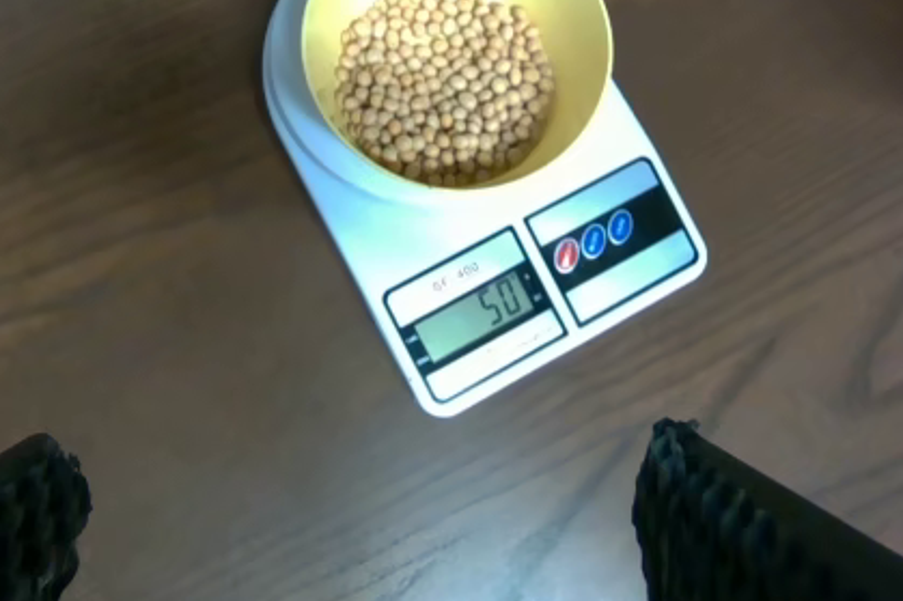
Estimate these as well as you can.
Input: Along the approach direction, how far must the gripper still advance to reach the white scale at (498, 281)? Roughly is fine.
Output: 200 mm
Input: In image terms, is the white scale at (498, 281) left of the end effector? Yes or no?
Output: no
